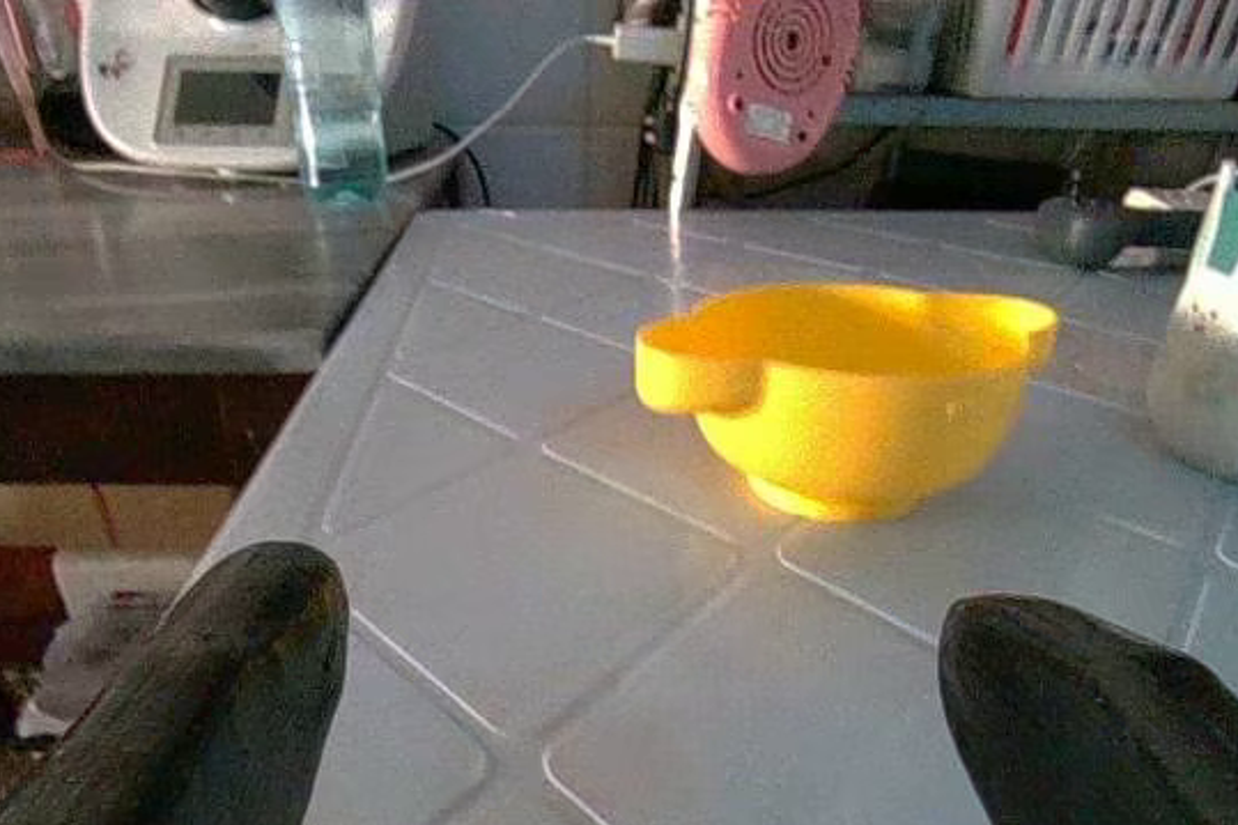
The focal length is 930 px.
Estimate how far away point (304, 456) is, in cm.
33.6
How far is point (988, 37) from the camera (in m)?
0.680
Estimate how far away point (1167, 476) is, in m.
0.328
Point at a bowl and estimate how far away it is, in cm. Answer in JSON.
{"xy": [855, 391], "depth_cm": 24.9}
